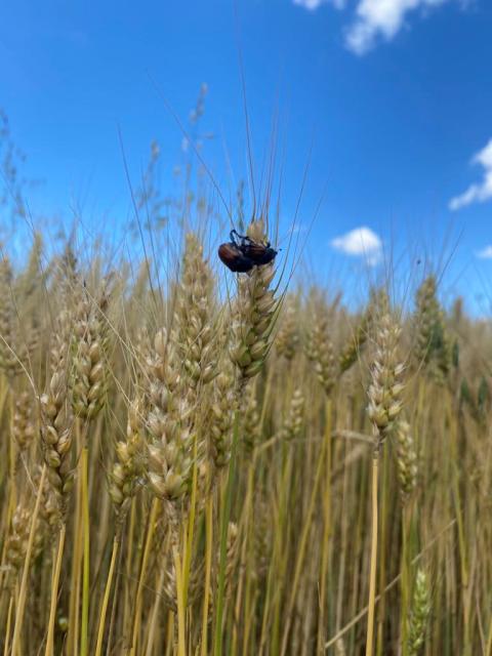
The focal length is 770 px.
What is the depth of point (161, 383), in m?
0.225
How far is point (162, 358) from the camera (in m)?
0.226
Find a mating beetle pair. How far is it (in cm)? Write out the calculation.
Pixel: (245, 253)
Endpoints: (218, 251), (276, 254)
Span in the image = √((276 − 218)² + (254 − 251)²) = 58 px
Real span ≈ 1.8 cm
Depth = focal length × real span / span in the image = 770 × 1.8 / 58 = 23.9 cm
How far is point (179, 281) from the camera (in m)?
0.264
